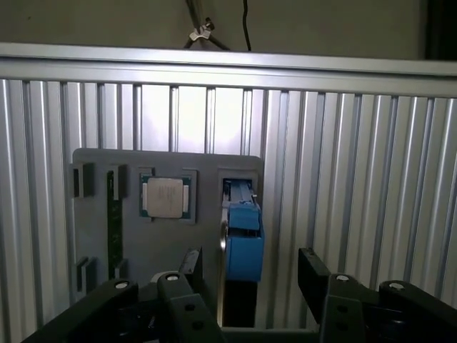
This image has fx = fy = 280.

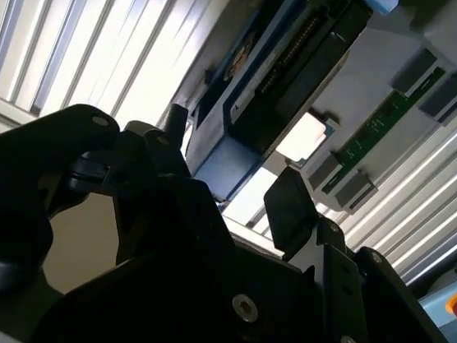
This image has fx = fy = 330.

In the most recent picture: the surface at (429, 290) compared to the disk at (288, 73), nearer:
the disk at (288, 73)
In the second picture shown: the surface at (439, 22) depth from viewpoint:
0.129 m
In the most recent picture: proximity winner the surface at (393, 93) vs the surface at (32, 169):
the surface at (32, 169)
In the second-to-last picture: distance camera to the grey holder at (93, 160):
0.302 m
